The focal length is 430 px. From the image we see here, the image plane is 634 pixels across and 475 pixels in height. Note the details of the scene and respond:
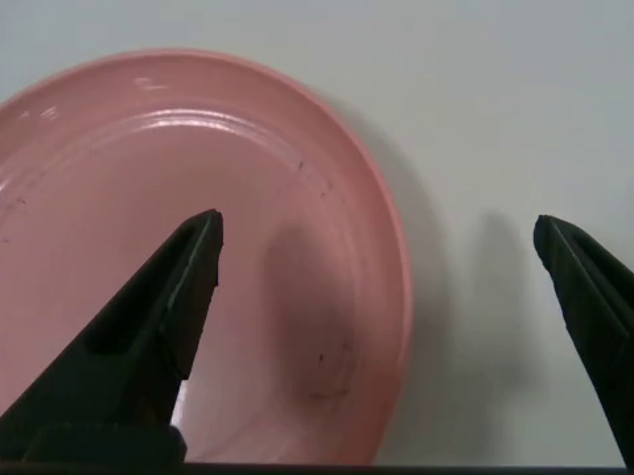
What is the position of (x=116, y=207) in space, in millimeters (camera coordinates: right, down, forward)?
(-83, -12, 186)

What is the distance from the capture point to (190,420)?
158 millimetres

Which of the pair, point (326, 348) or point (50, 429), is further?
point (326, 348)

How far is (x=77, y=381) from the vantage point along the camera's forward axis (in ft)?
0.23

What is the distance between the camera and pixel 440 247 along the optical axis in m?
0.17

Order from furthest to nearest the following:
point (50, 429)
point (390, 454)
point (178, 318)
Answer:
point (390, 454)
point (178, 318)
point (50, 429)

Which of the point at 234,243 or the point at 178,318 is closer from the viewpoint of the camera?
the point at 178,318

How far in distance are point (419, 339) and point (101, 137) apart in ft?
0.52

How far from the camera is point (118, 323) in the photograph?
0.08 m

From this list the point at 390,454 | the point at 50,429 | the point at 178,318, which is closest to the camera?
the point at 50,429

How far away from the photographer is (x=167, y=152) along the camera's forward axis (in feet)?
0.62

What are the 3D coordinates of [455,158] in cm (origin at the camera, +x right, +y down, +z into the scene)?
(5.9, -3.4, 18.1)

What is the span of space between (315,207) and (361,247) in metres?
0.03

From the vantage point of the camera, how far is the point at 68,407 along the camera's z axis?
6.8 cm

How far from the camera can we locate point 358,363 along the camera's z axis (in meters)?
0.15

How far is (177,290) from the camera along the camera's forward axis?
0.09 m

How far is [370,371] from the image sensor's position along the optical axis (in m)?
0.14

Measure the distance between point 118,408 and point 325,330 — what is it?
9.6 centimetres

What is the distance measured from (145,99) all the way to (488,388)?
7.07 inches

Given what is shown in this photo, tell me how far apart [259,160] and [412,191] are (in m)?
0.07

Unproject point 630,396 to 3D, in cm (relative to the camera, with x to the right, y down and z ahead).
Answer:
(6.0, 3.0, 7.8)

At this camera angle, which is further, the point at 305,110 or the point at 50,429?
the point at 305,110

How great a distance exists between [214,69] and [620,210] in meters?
0.17
